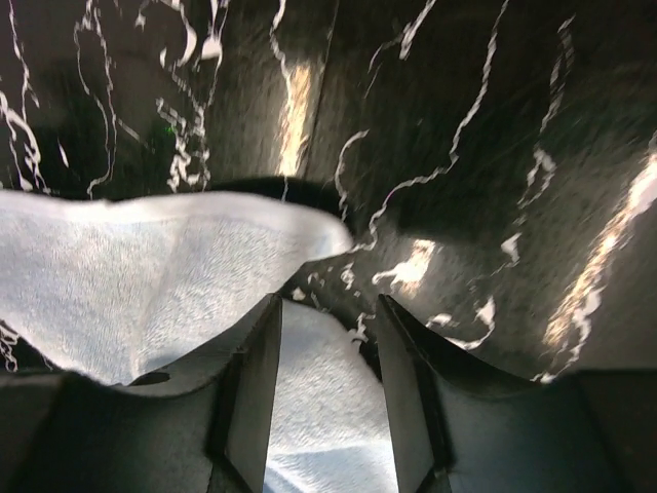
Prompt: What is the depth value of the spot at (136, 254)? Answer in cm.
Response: 21.8

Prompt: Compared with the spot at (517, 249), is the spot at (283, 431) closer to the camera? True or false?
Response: false

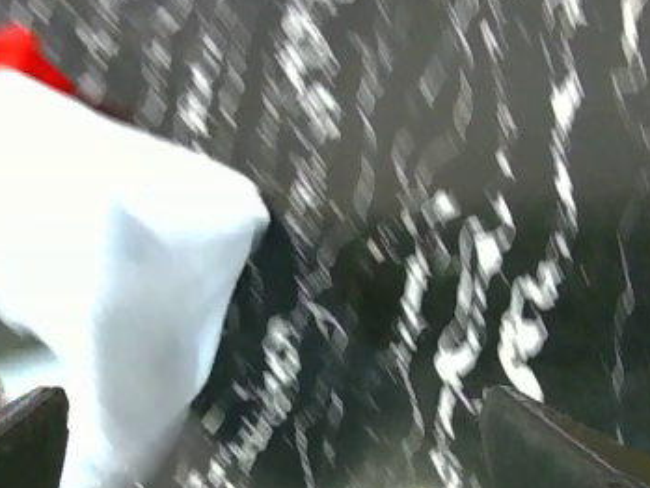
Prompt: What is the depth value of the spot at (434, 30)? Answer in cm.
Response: 55.9

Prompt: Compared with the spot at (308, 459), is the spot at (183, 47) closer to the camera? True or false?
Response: false

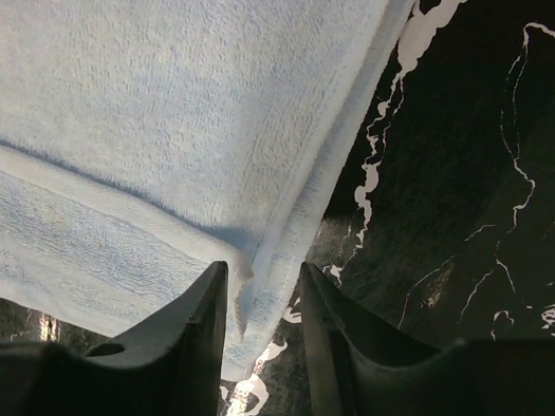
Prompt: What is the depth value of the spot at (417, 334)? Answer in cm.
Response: 18.6

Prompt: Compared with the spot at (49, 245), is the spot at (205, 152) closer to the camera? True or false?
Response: true

